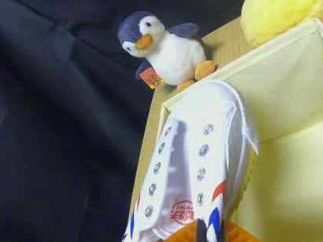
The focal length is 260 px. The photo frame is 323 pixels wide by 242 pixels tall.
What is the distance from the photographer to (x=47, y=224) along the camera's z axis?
742 millimetres

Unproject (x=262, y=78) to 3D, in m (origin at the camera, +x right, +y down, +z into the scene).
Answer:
(0.096, -0.047, 0.233)

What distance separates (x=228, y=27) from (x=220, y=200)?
2.009 feet

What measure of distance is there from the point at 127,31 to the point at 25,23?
57.7cm

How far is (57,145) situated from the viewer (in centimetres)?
87.3

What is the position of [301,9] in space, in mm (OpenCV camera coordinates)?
(197, -191, 307)

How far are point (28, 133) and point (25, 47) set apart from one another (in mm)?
353

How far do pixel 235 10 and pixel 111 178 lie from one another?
79.6 centimetres

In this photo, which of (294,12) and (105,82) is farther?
(105,82)

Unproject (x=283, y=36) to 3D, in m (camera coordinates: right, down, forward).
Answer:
(0.103, -0.086, 0.196)

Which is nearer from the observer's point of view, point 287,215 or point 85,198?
point 287,215

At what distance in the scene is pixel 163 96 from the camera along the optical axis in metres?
0.691

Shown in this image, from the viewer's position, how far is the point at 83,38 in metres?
0.879

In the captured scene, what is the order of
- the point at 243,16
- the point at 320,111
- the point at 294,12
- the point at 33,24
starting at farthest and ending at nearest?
the point at 33,24 → the point at 243,16 → the point at 294,12 → the point at 320,111

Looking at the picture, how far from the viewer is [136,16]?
1.634ft

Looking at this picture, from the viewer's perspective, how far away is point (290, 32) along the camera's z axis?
0.190 m

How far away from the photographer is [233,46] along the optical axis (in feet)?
1.821

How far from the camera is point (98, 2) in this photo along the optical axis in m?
0.776

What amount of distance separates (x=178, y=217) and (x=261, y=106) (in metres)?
0.178

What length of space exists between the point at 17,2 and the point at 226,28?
0.775 metres

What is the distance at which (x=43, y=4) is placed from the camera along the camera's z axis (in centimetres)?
78.2

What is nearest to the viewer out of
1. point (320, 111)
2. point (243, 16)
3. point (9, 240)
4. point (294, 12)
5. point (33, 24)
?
point (320, 111)

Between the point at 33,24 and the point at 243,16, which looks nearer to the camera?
the point at 243,16
